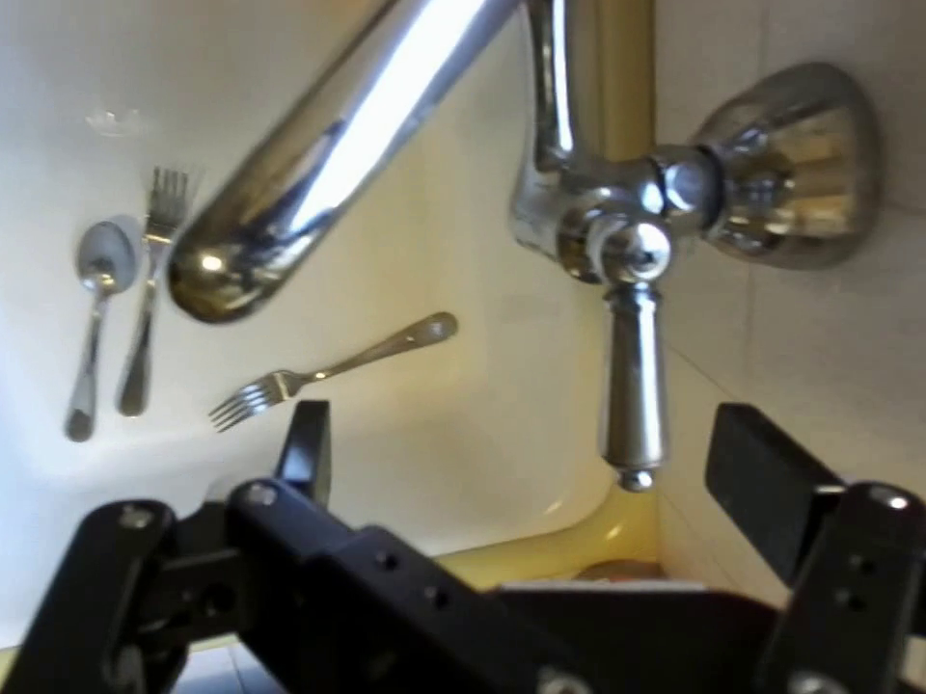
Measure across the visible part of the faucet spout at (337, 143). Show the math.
Real span ~ 2.4 cm
Opposite edges: (294, 106), (373, 175)
Span in pixels = sqrt((373 - 294)**2 + (175 - 106)**2) = 105 px
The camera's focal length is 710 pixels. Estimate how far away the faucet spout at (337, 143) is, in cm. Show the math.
Depth = focal length * real span / span in pixels = 710 * 2.4 / 105 = 16.2 cm
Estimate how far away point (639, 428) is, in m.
0.194
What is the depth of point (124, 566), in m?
0.097
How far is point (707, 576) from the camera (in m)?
0.400
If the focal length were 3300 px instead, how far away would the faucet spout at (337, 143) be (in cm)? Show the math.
Depth = focal length * real span / span in pixels = 3300 * 2.4 / 105 = 75.4 cm
